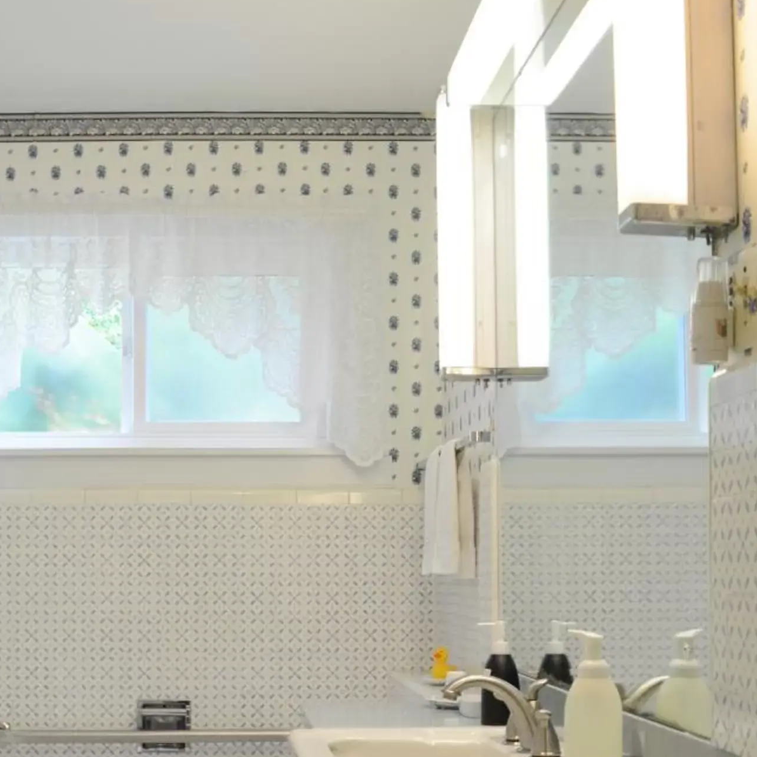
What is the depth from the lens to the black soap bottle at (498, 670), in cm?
282.8
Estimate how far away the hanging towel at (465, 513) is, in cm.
340.6
